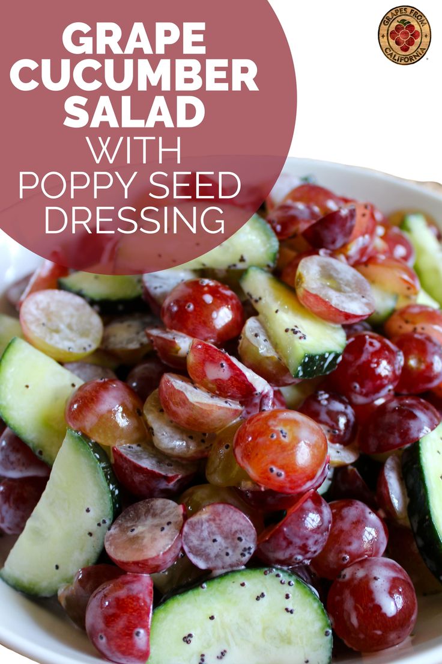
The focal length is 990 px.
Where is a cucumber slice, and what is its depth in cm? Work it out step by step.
Location: (293, 326)
Endpoints: (247, 270), (332, 370)
Size in pixels = sqrt((332 - 247)**2 + (370 - 270)**2) = 131 px
Real size ~ 3.4 cm
Distance from the camera = focal length * real size / size in pixels = 990 * 3.4 / 131 = 25.7 cm
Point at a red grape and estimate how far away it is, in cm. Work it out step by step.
Location: (372, 605)
Endpoints: (360, 650), (386, 557)
Size in pixels = sqrt((386 - 360)**2 + (650 - 557)**2) = 97 px
Real size ~ 2.2 cm
Distance from the camera = focal length * real size / size in pixels = 990 * 2.2 / 97 = 22.5 cm
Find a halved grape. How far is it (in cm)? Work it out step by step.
Location: (224, 374)
Endpoints: (188, 353), (271, 400)
Size in pixels = sqrt((271 - 188)**2 + (400 - 353)**2) = 95 px
Real size ~ 2.3 cm
Distance from the camera = focal length * real size / size in pixels = 990 * 2.3 / 95 = 24.0 cm
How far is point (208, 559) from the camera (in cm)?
22.2
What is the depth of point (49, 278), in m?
0.304
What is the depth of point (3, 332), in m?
0.288
